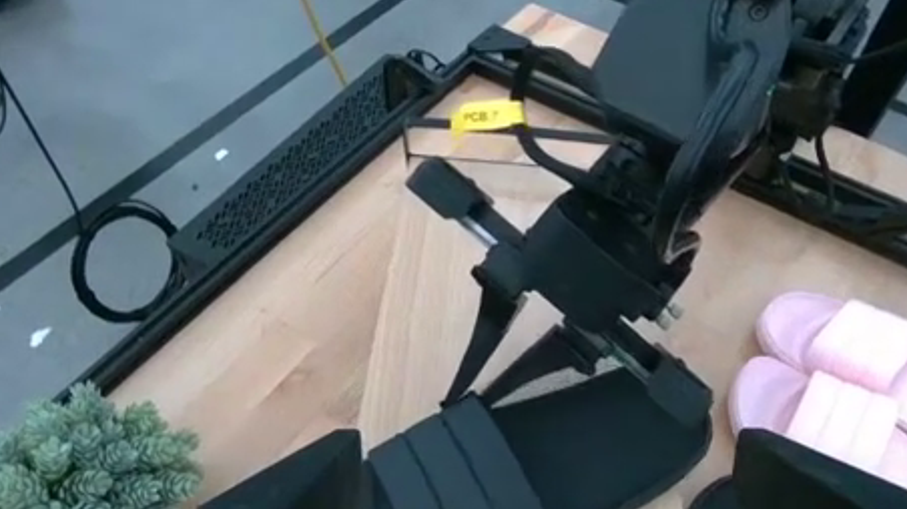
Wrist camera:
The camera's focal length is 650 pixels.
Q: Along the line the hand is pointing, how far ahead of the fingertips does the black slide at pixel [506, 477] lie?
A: 18.2 centimeters.
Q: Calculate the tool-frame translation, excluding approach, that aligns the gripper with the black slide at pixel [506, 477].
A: 0.6 centimeters to the left / 11.2 centimeters down.
